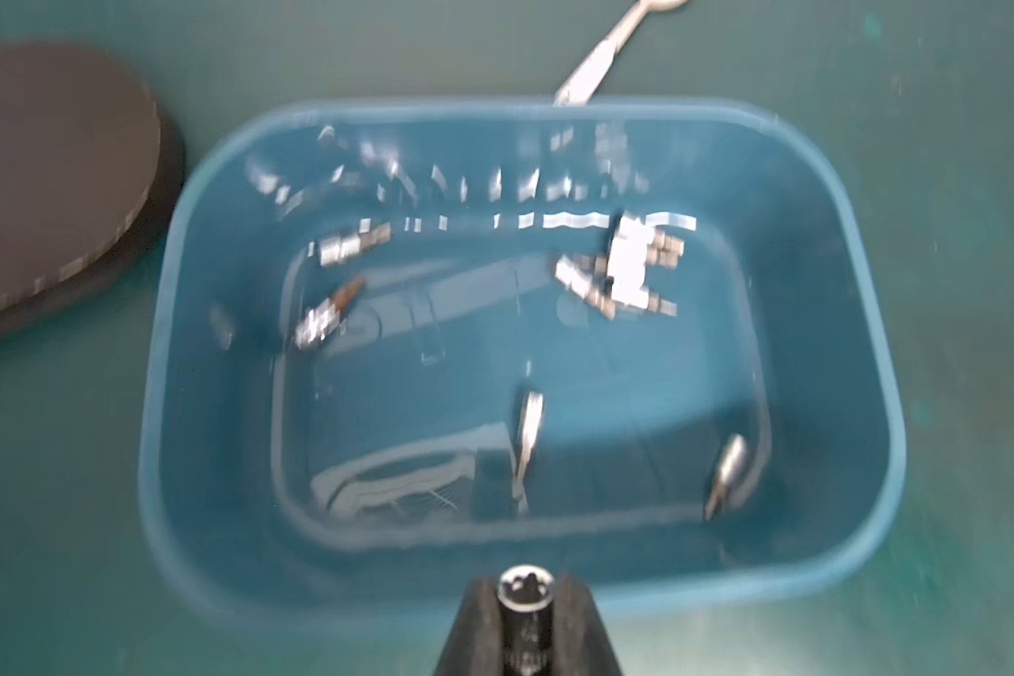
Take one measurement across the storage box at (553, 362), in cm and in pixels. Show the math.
True size ≈ 23.6 cm
Edges: (147, 379), (887, 349)
Size in the image = sqrt((887 - 147)^2 + (379 - 349)^2) = 741 px
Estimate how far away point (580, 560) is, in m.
0.197
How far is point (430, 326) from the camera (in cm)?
21.9
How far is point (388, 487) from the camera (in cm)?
20.1
